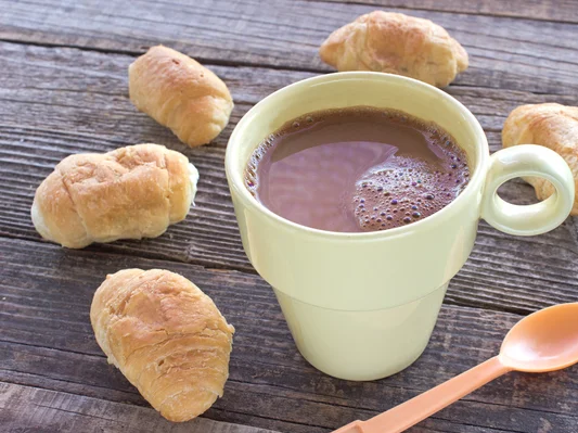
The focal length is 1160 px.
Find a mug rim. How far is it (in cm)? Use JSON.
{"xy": [352, 236], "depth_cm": 33.0}
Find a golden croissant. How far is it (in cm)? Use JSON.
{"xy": [114, 195], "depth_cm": 43.1}
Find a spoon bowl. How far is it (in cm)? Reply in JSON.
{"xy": [556, 336], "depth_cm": 39.5}
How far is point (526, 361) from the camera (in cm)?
38.7
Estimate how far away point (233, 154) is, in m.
0.360
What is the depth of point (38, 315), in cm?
41.7
